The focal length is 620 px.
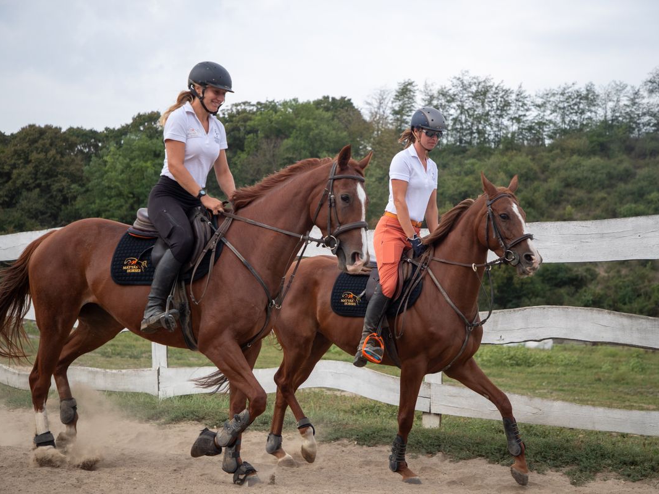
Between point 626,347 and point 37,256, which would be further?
point 626,347

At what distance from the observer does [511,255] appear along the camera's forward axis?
5.21 meters

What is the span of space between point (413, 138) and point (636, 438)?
13.8ft

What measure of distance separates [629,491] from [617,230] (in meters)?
2.31

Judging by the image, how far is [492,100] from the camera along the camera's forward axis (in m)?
35.3

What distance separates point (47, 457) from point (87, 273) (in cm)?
168

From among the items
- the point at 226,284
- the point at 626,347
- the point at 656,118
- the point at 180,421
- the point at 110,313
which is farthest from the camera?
the point at 656,118

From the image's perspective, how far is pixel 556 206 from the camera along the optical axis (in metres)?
29.0

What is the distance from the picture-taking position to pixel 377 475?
5627 mm

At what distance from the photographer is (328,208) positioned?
481cm

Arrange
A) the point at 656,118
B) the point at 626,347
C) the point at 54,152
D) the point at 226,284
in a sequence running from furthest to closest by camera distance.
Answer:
the point at 656,118 > the point at 54,152 > the point at 626,347 > the point at 226,284

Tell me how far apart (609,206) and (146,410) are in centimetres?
2509

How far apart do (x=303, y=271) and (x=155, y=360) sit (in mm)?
3196

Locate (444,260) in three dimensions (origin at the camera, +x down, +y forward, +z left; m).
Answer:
(0.12, 5.75, -1.08)

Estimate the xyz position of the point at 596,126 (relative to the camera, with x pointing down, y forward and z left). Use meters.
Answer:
(-6.69, 34.18, -14.89)

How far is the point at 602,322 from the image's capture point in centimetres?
574

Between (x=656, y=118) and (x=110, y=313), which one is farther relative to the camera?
(x=656, y=118)

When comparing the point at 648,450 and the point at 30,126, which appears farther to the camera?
the point at 30,126

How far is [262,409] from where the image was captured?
4.70 metres

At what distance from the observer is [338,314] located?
6.17 meters

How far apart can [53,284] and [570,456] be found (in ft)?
16.8

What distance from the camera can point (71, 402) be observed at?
616 cm

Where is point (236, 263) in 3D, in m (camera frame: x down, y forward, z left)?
(0.13, 5.07, 0.76)
